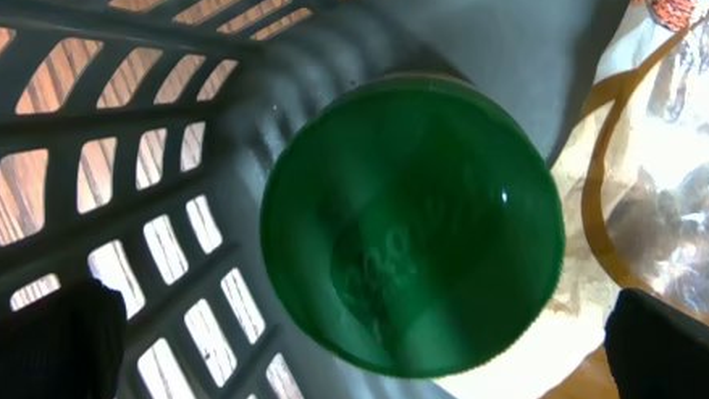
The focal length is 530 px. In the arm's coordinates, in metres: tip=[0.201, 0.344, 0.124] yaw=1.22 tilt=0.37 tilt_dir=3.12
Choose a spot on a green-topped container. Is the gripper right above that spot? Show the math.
Green-topped container: at (414, 214)
Going straight down, the gripper lands at: (368, 270)
Error right in the picture ≈ 0.010 m
Error up in the picture ≈ 0.013 m
Picture right, in the arm's axes = (cos(yaw), sin(yaw)) = (cos(1.22), sin(1.22)) = (0.344, 0.939)
Picture up, in the arm's axes = (-sin(yaw), cos(yaw)) = (-0.939, 0.344)
Move = error right * picture right + error up * picture up = 0.010 * (0.344, 0.939) + 0.013 * (-0.939, 0.344) = (-0.009, 0.014) m
Target = tip + move = (0.201, 0.344) + (-0.009, 0.014) = (0.192, 0.358) m
Distance to move = sqrt((-0.009)^2 + 0.014^2) = 0.017 m
Lined up (within 0.02 m)? 0.017 < 0.02, so yes
